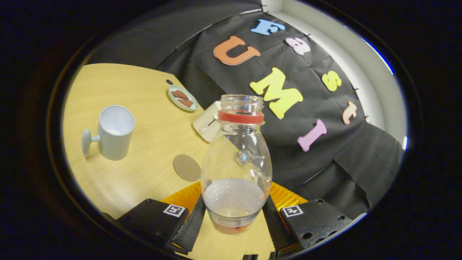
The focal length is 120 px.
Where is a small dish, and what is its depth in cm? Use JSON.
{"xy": [174, 87], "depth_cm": 60.0}
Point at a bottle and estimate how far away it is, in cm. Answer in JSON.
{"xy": [236, 173], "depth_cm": 7.4}
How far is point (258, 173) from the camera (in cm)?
7.8
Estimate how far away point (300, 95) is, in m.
0.754
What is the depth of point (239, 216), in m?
0.077
